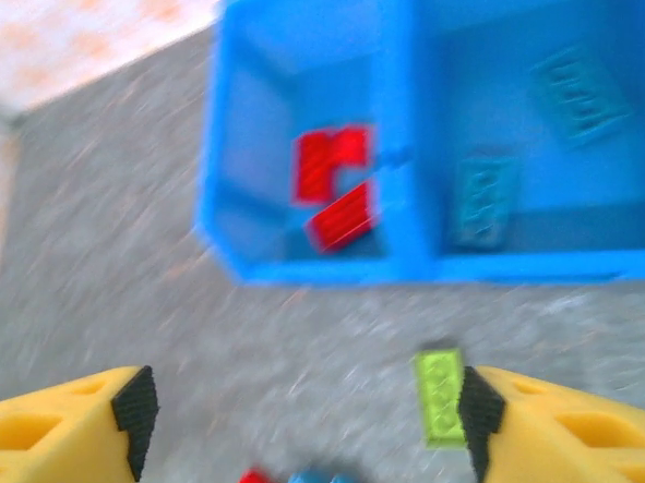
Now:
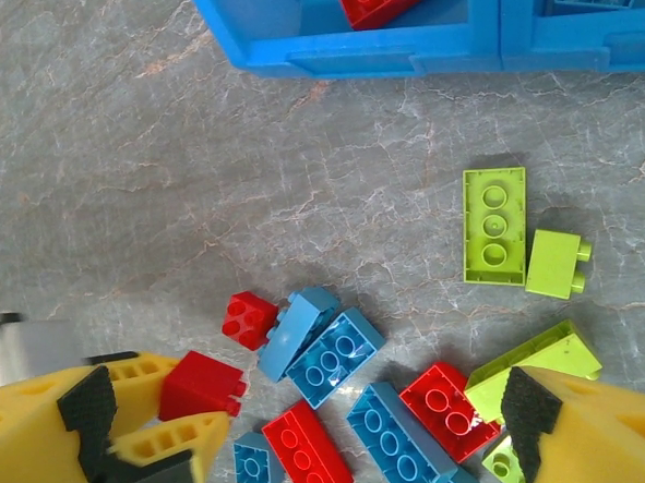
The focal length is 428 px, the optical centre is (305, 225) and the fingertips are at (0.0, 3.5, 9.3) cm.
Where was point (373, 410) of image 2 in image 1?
out of view
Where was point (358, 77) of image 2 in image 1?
[329, 287]
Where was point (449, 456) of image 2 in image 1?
out of view
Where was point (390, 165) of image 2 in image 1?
[360, 349]
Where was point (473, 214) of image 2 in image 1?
[425, 388]
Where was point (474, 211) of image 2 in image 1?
[426, 385]
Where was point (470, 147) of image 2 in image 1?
[418, 334]
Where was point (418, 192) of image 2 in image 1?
[384, 370]
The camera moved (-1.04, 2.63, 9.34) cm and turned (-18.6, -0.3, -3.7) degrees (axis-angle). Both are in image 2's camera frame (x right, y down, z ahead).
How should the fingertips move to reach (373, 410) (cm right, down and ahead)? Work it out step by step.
Match in image 1: out of view, so can't triangulate
Depth by eye ≈ 26.0 cm
Right of the camera = (x − centre x) × depth ÷ focal length = (373 − 305) × 26.0 ÷ 428 = 4.1 cm
Down from the camera = (y − centre y) × depth ÷ focal length = (410 − 225) × 26.0 ÷ 428 = 11.2 cm
Offset = (right, down, depth) − fingertips = (4.1, 11.2, 26.0) − (0.0, 3.5, 9.3) = (4.1, 7.7, 16.7) cm
Between the fingers? no
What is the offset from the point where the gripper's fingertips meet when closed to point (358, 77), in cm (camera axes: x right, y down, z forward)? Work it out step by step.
Match in image 1: (329, 287)
Lens distortion: small
Corrected for the turn = (329, 287) rotated by (18.6, 0.3, 3.7) degrees = (332, 148)
Disparity in y = 148 − 77 = 71 px
Pixels from centre = 148 − 225 = -77 px
Depth = (focal length × move down − pixels from centre × move ahead) ÷ disparity = (428 × 2.63 − (-77) × 9.34) ÷ 71 = (1125.64 − (-719.18)) ÷ 71 = 1844.82 ÷ 71 = 26.0 cm
Right of the camera = (x − centre x) × depth ÷ focal length = (358 − 305) × 26.0 ÷ 428 = 3.2 cm
Down from the camera = (y − centre y) × depth ÷ focal length = (77 − 225) × 26.0 ÷ 428 = -9.0 cm
Offset = (right, down, depth) − fingertips = (3.2, -9.0, 26.0) − (0.0, 3.5, 9.3) = (3.2, -12.5, 16.7) cm
Between the fingers? no
